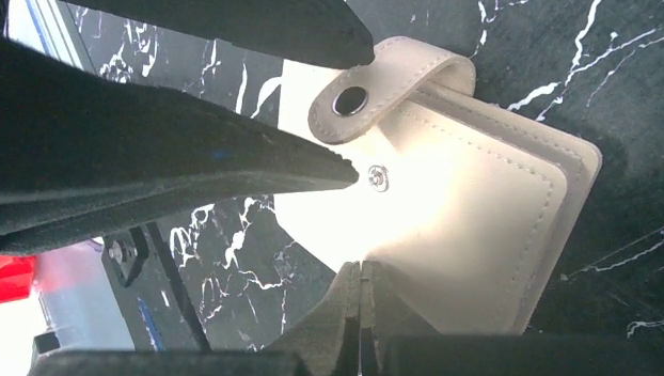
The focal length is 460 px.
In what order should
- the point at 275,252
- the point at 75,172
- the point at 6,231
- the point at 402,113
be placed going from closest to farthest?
the point at 75,172, the point at 6,231, the point at 402,113, the point at 275,252

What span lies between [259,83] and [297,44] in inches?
4.14

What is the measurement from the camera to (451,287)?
0.125 metres

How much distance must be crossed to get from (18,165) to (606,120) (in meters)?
0.115

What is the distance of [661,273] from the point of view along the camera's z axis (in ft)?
0.337

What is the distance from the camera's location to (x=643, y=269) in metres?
0.105

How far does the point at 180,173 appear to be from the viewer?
7.0 cm

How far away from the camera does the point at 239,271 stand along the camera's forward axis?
0.853 feet

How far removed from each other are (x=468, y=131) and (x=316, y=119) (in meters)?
0.039

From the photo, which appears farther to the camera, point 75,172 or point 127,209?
point 127,209

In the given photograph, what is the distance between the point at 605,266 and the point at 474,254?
0.110ft

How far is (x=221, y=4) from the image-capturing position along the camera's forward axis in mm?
103

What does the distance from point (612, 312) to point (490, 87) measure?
0.069 m

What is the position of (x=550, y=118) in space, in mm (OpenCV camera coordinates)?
(58, -18, 118)

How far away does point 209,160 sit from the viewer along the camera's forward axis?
0.075 metres

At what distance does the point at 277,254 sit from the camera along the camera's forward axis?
229 millimetres

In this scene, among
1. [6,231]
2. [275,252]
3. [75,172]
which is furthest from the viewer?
[275,252]

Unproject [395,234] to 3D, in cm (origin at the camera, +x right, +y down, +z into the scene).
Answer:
(1.9, 1.4, 13.6)

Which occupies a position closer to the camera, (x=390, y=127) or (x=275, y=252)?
(x=390, y=127)

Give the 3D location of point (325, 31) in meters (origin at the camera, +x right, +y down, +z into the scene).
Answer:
(-0.001, -0.036, 0.109)

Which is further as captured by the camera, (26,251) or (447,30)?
(447,30)

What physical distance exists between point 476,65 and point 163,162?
0.321 feet

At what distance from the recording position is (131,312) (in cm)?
42.7
